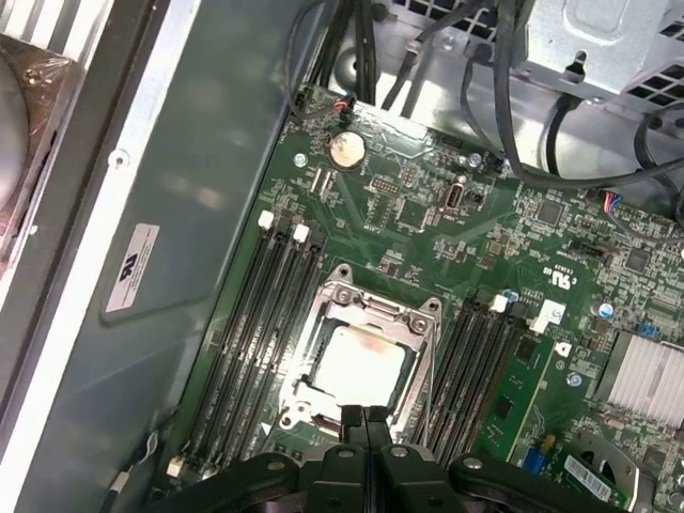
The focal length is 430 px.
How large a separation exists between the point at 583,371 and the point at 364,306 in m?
0.133

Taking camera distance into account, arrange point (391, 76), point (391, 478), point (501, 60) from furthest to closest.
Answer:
point (391, 76) → point (501, 60) → point (391, 478)

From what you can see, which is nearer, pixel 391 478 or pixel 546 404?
pixel 391 478

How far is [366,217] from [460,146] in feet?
0.221

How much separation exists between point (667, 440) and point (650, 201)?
14.2 centimetres

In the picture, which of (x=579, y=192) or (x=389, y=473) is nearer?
(x=389, y=473)

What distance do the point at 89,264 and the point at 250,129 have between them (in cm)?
12.0

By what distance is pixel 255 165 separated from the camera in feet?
0.754

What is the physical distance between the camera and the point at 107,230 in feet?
0.325

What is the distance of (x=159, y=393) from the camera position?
0.734 feet

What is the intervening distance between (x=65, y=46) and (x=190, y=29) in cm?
23.5

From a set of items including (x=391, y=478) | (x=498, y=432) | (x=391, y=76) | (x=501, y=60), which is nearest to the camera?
(x=391, y=478)

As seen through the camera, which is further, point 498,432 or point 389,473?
point 498,432

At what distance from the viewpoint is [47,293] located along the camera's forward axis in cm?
9.9

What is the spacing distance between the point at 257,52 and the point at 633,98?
22.4cm

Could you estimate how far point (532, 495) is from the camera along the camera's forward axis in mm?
95

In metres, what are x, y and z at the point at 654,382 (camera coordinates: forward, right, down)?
(0.234, 0.176, 0.068)

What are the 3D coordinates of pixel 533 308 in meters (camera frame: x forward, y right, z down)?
(0.246, 0.113, 0.027)

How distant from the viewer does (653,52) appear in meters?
0.210

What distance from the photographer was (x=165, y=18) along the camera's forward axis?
9.8cm

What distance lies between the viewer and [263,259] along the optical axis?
0.246 meters

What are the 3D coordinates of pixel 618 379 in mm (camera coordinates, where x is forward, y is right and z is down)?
(233, 155, 66)

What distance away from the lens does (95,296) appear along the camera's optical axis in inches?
4.03
